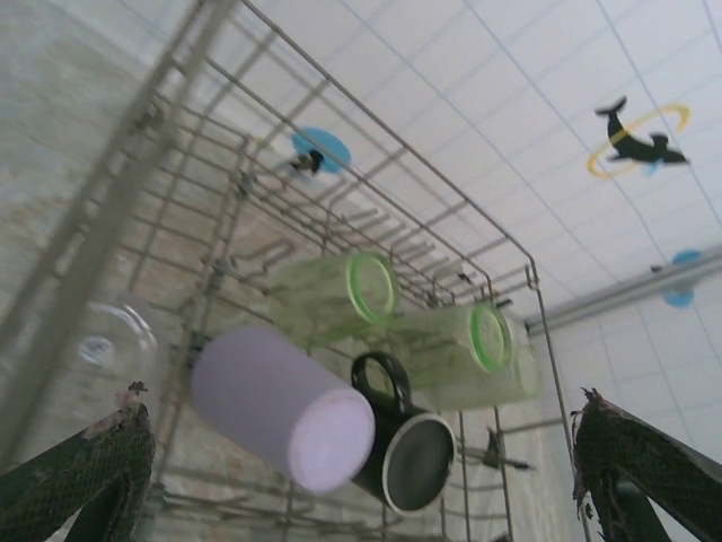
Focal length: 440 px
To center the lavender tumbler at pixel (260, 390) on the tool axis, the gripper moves 63 mm to the left and 115 mm down.
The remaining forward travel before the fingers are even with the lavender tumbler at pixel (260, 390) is 138 mm.
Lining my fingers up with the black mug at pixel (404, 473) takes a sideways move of 32 mm to the right.
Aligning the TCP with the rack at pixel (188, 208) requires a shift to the left.
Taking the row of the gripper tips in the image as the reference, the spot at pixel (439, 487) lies below it.
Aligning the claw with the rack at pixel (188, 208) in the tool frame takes 167 mm to the left and 67 mm down.
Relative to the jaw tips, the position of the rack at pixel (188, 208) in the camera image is higher.
